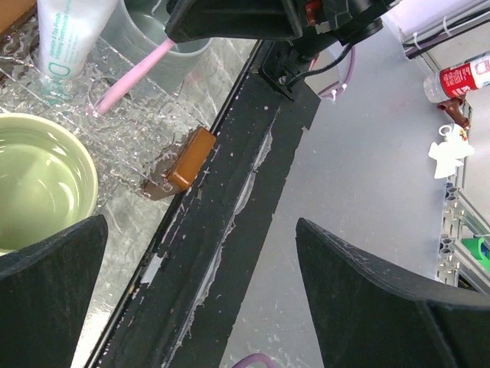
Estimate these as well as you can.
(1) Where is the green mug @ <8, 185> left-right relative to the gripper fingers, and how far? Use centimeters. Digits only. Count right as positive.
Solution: -16.3
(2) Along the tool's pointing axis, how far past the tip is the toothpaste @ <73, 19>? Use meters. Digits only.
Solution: 0.128
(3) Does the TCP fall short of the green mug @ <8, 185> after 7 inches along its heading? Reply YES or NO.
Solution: NO
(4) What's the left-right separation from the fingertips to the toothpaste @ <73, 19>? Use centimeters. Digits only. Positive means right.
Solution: -8.3
